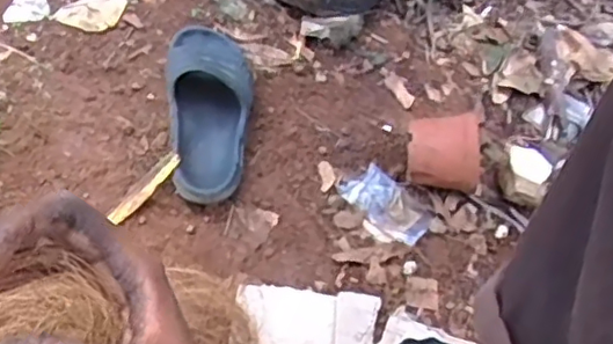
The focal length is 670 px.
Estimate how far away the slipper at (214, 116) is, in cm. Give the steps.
Edges: (206, 27), (206, 205)
Physical span parallel to the image plane ≈ 24.0 cm
Span in the image = 205 − 27 = 178 px
Distance from the camera = focal length × physical span ÷ span in the image = 670 × 24.0 ÷ 178 = 90.3 cm
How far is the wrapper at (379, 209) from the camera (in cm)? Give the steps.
Edges: (341, 181), (417, 243)
Physical span parallel to the image plane ≈ 12.3 cm
Span in the image = √((417 − 341)² + (243 − 181)²) = 98 px
Distance from the camera = focal length × physical span ÷ span in the image = 670 × 12.3 ÷ 98 = 84.1 cm
